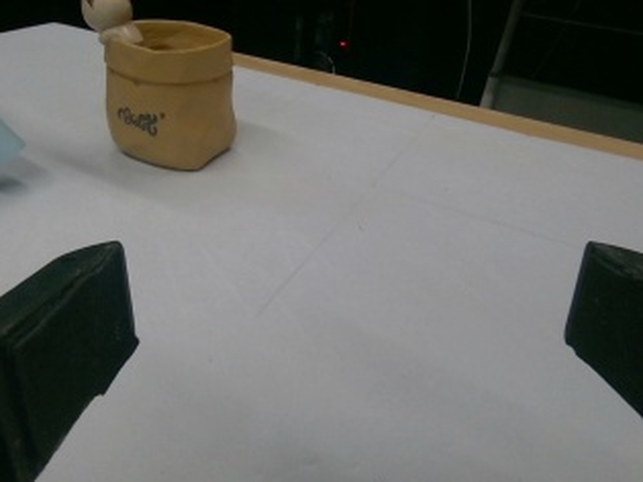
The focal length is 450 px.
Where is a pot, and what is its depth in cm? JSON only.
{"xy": [170, 97], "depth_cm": 26.0}
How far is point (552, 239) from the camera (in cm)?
25.2
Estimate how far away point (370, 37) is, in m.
1.737
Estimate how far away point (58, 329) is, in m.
0.066
